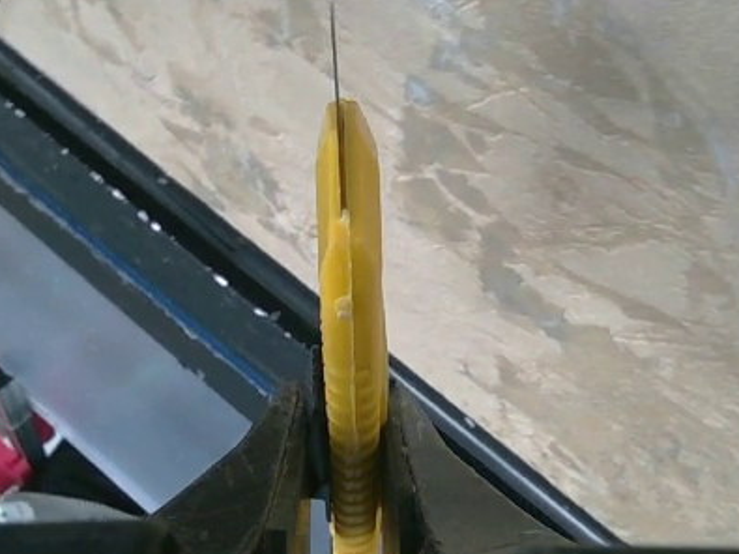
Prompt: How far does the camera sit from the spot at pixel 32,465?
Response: That's 39.1 inches.

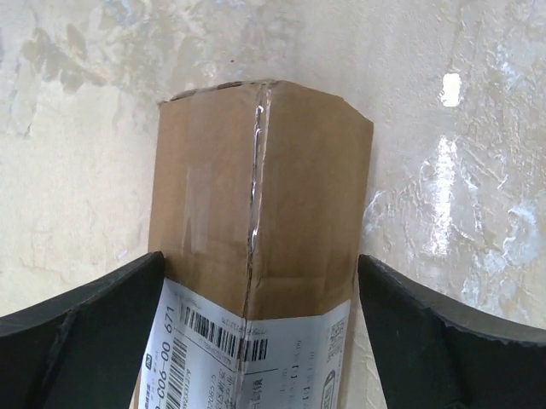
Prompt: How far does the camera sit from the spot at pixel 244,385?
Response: That's 4.4 inches.

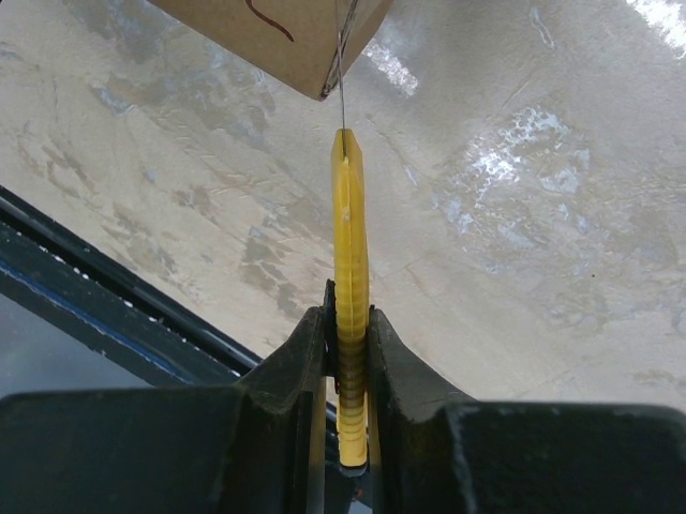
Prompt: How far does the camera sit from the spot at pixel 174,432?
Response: That's 1.3 inches.

